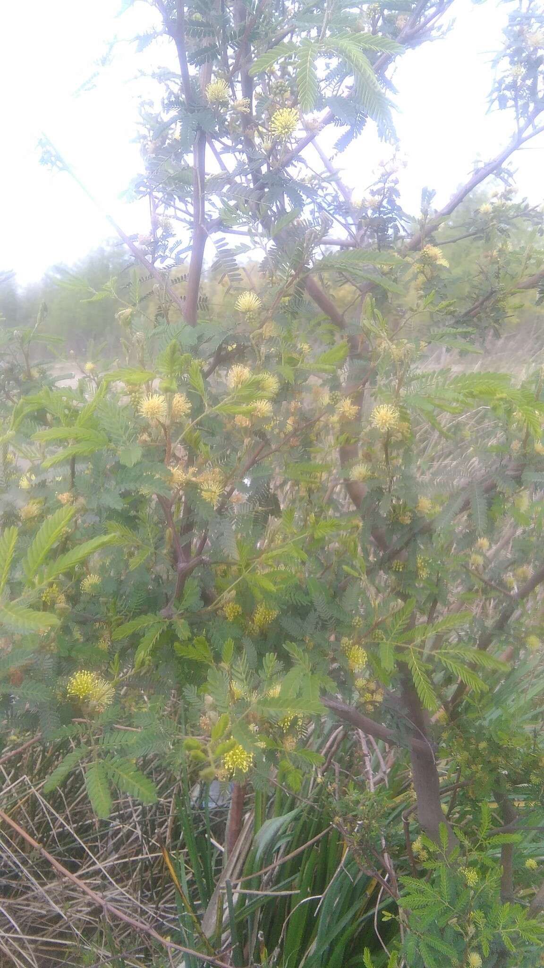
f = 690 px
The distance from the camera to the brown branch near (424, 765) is 41 centimeters.
